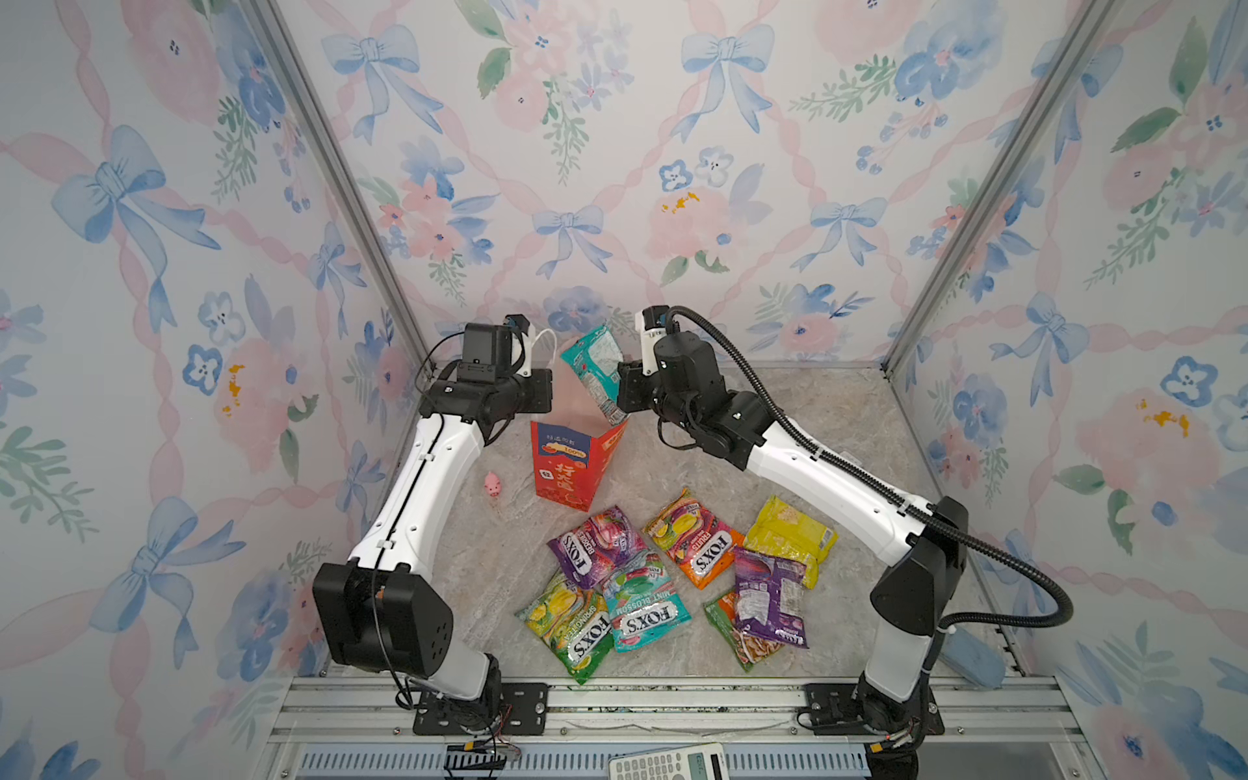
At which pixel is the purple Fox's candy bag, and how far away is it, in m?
(586, 554), 0.868 m
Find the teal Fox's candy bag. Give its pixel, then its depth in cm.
(643, 602), 82.6 cm
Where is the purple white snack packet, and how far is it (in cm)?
(769, 589), 83.7 cm
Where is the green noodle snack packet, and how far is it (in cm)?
(748, 650), 80.1 cm
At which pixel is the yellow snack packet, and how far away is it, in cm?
(779, 530), 91.9 cm
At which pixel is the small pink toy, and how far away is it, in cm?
(491, 484), 98.8 cm
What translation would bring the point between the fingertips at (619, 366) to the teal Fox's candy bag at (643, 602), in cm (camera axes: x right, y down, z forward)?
3.8, 39.5, 6.2
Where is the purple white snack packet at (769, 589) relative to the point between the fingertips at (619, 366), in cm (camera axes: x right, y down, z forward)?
25.6, 37.6, 7.3
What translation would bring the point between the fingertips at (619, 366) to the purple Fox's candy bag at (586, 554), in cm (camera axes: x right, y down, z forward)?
-6.2, 32.6, 10.4
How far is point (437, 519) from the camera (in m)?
0.480
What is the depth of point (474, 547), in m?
0.927
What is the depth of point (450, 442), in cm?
51.7
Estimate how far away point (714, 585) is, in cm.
88.2
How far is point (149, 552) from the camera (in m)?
0.534
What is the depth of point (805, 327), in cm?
118.8
